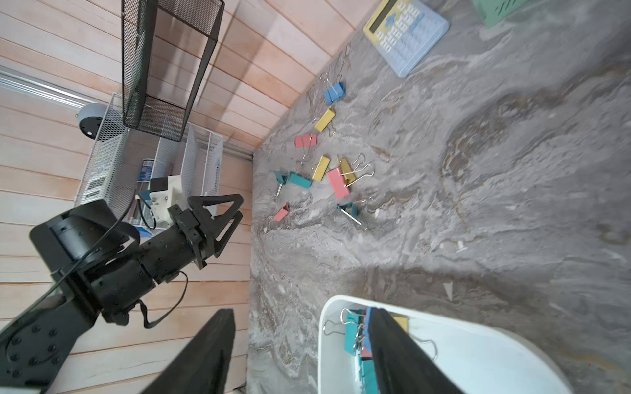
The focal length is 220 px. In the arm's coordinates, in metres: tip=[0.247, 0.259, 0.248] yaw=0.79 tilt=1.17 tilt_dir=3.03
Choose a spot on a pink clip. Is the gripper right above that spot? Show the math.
Pink clip: pixel (338, 182)
Going straight down, the gripper lands at: (498, 298)
Gap right in the image ≈ -0.189 m
Gap up in the image ≈ 0.175 m
Image right, in the arm's axes = (cos(yaw), sin(yaw)) = (cos(0.79), sin(0.79)) = (0.704, 0.710)
Image up, in the arm's axes = (-sin(yaw), cos(yaw)) = (-0.710, 0.704)
Move = gap right · image right + gap up · image up = -0.189 · (0.704, 0.710) + 0.175 · (-0.710, 0.704) = (-0.257, -0.011) m
Target = tip + move = (0.247, 0.259) + (-0.257, -0.011) = (-0.010, 0.248) m
Length of the move = √((-0.257)² + (-0.011)²) = 0.257 m
Lined up (within 0.02 m)? 0.257 ≥ 0.02, so no
